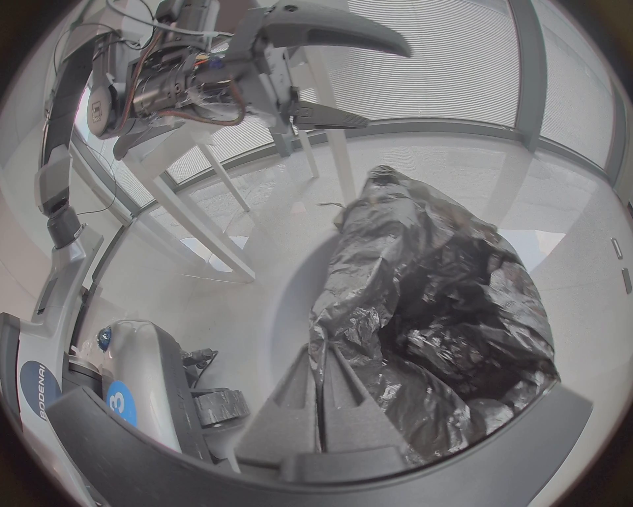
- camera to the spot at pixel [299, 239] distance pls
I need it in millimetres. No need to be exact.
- 514 mm
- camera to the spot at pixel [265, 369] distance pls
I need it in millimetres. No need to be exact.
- 108 mm
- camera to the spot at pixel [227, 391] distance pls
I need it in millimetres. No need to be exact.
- 239 mm
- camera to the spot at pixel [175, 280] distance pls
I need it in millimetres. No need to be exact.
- 606 mm
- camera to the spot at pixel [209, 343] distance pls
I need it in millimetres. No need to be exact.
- 398 mm
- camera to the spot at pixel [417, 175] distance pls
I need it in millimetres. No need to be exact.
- 526 mm
